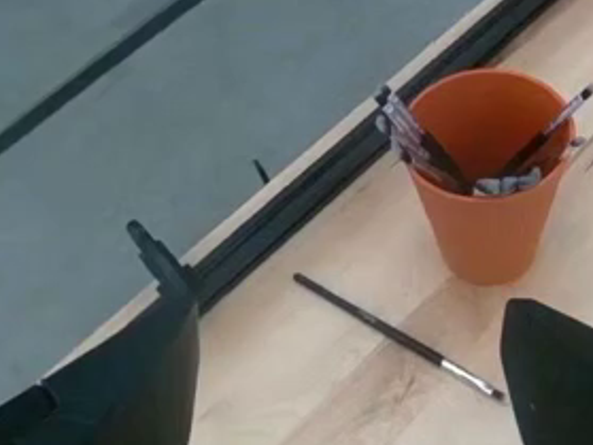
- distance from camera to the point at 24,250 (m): 1.67
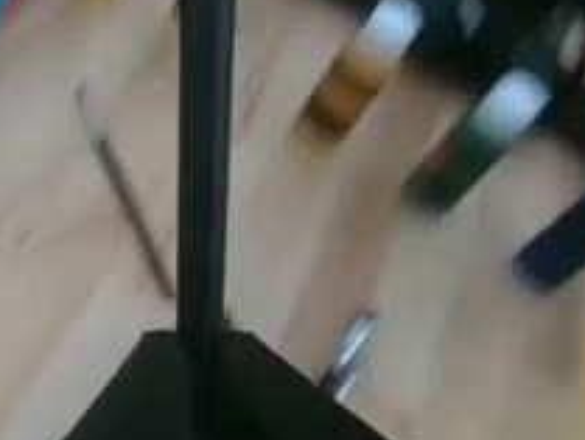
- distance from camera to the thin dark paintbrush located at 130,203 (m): 0.49
